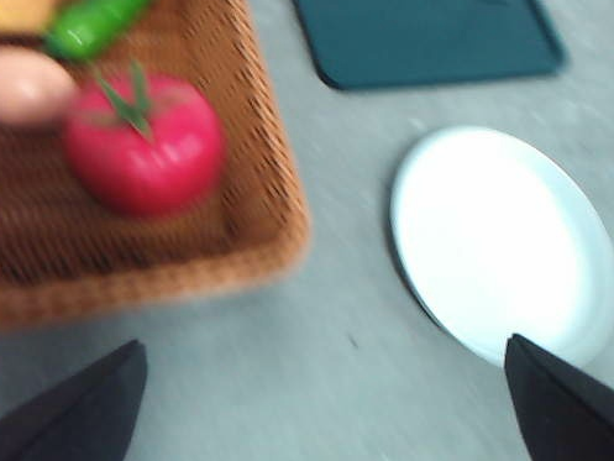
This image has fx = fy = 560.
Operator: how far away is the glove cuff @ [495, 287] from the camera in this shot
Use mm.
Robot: No glove cuff in view, so I can't say.
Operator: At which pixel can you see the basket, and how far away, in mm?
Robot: [258, 156], 338 millimeters
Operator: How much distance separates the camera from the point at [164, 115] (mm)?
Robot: 294 millimeters
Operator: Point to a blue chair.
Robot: I don't see the blue chair anywhere in the frame.
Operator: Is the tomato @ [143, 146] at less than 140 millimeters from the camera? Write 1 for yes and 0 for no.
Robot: 0
